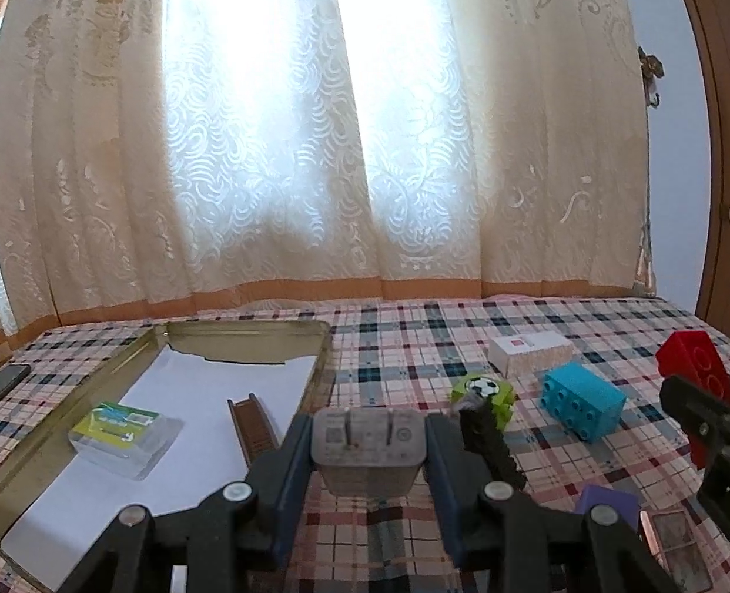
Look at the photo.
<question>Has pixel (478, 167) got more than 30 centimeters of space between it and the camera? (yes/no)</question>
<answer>Yes.</answer>
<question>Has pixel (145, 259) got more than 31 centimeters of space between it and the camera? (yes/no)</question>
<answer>Yes.</answer>
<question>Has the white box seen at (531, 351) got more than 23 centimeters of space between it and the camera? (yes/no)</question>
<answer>Yes.</answer>
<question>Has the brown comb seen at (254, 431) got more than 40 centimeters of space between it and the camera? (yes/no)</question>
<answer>No.</answer>
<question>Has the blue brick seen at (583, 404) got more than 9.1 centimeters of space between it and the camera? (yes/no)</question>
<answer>Yes.</answer>
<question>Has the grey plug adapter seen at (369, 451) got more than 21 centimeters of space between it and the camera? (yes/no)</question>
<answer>No.</answer>
